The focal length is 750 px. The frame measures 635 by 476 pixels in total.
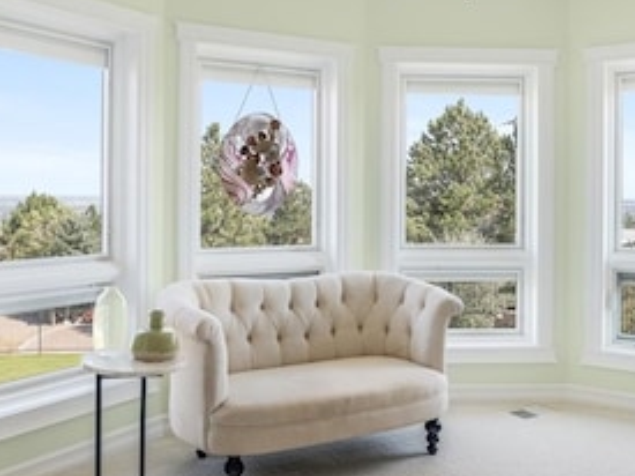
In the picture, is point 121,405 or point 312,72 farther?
point 312,72

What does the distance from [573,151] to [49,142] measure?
312 cm

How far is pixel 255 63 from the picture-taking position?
4402 millimetres

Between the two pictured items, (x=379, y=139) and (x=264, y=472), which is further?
(x=379, y=139)

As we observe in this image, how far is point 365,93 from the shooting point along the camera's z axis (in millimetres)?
4572

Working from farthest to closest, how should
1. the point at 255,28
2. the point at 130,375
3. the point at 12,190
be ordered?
the point at 255,28
the point at 12,190
the point at 130,375

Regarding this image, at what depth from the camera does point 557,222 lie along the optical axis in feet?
15.6

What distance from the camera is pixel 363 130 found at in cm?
460

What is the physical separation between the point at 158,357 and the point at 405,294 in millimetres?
1692

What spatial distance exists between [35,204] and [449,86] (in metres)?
2.63

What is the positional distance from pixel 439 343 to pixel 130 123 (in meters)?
1.95

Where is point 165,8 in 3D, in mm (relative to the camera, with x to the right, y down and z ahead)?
(-818, -1237, 3920)

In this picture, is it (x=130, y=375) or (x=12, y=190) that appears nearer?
(x=130, y=375)

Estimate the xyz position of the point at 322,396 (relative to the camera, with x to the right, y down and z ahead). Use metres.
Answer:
(0.02, 0.70, 3.46)

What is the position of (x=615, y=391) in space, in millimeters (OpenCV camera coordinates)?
(1827, 927, 4709)

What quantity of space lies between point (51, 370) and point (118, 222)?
0.78 metres

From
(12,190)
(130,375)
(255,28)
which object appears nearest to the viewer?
(130,375)

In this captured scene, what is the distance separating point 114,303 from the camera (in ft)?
9.91

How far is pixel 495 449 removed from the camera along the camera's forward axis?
3930mm

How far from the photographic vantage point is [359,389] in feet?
11.7

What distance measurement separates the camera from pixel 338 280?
4.24 metres

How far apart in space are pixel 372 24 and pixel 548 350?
2.33 m

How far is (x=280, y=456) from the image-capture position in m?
3.84
